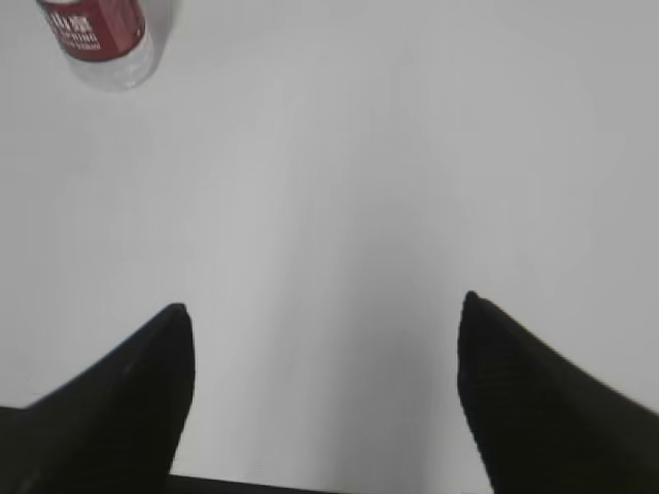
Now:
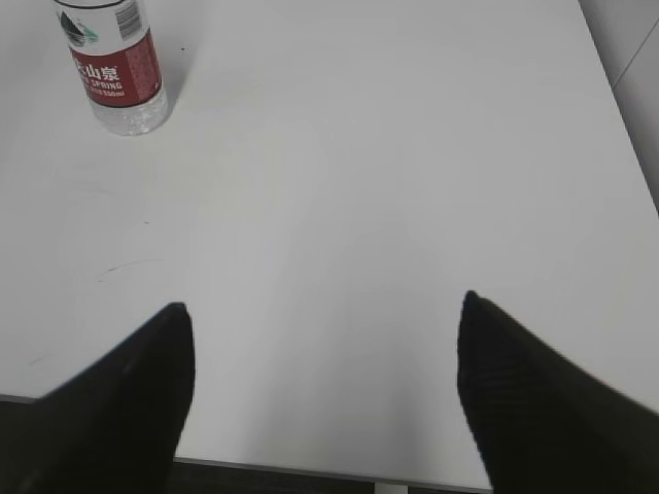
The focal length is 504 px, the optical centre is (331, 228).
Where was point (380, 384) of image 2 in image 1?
[386, 390]
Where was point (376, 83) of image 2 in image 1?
[395, 24]
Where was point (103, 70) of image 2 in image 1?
[72, 20]
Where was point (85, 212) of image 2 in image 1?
[66, 185]
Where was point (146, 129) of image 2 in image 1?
[132, 82]
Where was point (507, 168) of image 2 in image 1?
[540, 135]
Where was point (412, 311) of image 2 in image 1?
[424, 307]
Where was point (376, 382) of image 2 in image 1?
[382, 388]
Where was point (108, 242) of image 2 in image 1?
[92, 221]
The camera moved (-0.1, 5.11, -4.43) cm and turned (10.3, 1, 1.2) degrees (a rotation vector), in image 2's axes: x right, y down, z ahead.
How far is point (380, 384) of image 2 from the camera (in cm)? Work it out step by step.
Match in image 1: (386, 390)
Lens distortion: small
With the camera's turn undone = (386, 390) rotated by (-10.3, -1, -1.2) degrees = (386, 496)
Disparity in y = 496 - 384 = 112 px
Pixels from centre = 496 - 228 = 268 px
Depth = (focal length · move down - pixels from centre · move ahead) / disparity = (504 · 5.11 - 268 · (-4.43)) / 112 = (2575.44 - (-1187.24)) / 112 = 3762.68 / 112 = 33.6 cm
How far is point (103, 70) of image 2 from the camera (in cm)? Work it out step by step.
Match in image 1: (72, 20)
Lens distortion: small
With the camera's turn undone = (72, 20) rotated by (-10.3, -1, -1.2) degrees = (72, 124)
Disparity in y = 124 - 70 = 54 px
Pixels from centre = 124 - 228 = -104 px
Depth = (focal length · move down - pixels from centre · move ahead) / disparity = (504 · 5.11 - (-104) · (-4.43)) / 54 = (2575.44 - 460.72) / 54 = 2114.72 / 54 = 39.2 cm
